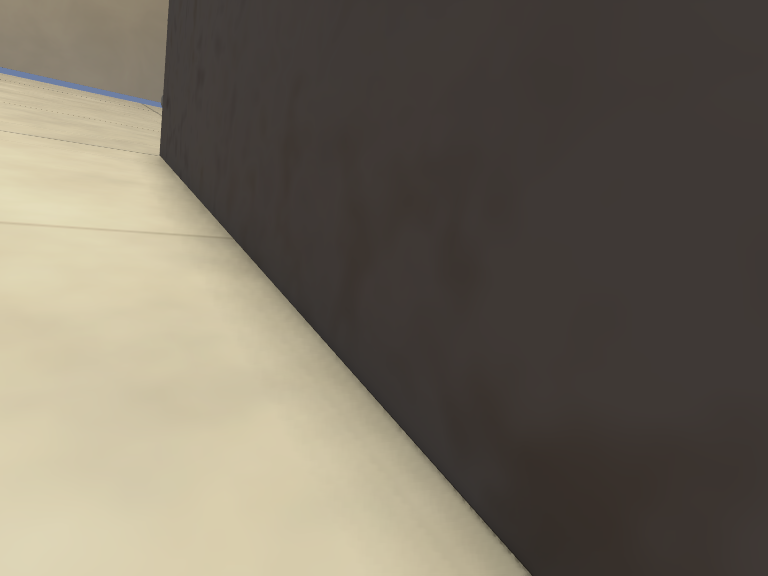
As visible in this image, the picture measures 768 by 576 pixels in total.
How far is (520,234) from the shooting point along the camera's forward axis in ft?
0.416

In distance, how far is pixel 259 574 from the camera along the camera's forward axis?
0.107 metres

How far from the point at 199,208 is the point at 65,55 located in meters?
3.077

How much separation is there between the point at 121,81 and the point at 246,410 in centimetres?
340.2

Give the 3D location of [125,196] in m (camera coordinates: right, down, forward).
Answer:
(-0.247, -0.087, 0.418)

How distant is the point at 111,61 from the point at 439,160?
134.13 inches

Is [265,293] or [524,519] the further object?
[265,293]

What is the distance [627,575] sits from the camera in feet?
0.333

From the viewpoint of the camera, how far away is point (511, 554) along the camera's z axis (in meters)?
0.130

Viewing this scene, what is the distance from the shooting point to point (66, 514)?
0.110 m

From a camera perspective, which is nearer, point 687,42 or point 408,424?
point 687,42

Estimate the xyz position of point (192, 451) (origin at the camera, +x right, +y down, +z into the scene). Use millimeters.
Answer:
(-61, 52, 139)

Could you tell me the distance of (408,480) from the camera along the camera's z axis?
0.488 feet

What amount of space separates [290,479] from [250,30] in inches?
12.85

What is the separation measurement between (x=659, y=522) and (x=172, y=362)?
0.173 meters

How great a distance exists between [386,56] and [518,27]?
2.76 inches

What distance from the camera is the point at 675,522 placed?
93 mm

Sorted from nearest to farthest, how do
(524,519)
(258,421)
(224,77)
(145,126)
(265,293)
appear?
(524,519) → (258,421) → (265,293) → (224,77) → (145,126)

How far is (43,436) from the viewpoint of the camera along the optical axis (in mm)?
131

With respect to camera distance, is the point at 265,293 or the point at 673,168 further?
the point at 265,293

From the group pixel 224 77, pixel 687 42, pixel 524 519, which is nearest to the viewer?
pixel 687 42

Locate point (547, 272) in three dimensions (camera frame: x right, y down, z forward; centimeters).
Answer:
(4.5, -0.4, 11.9)

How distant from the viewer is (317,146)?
235mm
